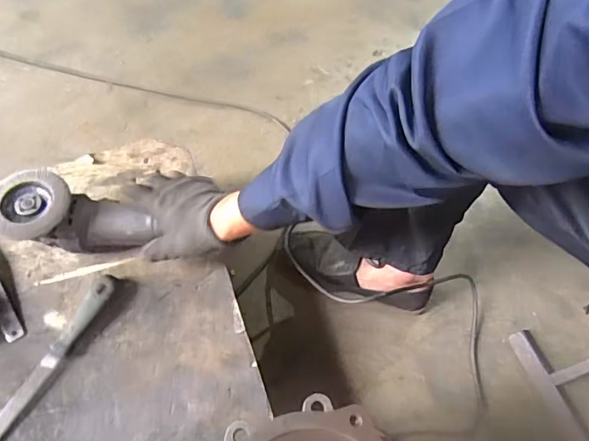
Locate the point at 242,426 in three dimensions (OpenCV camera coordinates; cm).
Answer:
(-4.6, 18.2, 42.5)

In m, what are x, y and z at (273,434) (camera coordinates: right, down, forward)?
(-0.015, 0.155, 0.349)

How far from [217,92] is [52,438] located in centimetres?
71.9

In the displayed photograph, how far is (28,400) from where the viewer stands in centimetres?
56.0

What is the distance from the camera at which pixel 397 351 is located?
75.2 cm

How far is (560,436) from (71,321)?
0.700 metres

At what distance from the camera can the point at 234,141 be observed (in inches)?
36.28

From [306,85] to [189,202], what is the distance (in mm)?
575

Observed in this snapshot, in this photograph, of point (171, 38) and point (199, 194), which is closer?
point (199, 194)

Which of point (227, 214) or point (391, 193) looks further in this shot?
point (227, 214)

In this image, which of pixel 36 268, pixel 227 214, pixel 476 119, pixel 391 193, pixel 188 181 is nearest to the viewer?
pixel 476 119

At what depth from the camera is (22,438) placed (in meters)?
0.545

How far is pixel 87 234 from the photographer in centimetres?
61.4

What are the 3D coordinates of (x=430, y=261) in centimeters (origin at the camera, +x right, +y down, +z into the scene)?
(19.5, 5.7, 66.5)

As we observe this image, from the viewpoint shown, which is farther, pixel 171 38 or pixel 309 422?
pixel 171 38

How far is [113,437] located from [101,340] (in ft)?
0.378

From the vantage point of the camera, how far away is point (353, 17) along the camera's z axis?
46.56 inches

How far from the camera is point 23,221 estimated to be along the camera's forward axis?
58.0 cm

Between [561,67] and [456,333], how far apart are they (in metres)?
0.606

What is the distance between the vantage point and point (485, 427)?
0.699 metres

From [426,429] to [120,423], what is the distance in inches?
16.58

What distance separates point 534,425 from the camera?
0.702 meters

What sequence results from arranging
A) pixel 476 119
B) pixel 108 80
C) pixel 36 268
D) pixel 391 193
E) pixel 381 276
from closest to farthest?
pixel 476 119 → pixel 391 193 → pixel 36 268 → pixel 381 276 → pixel 108 80
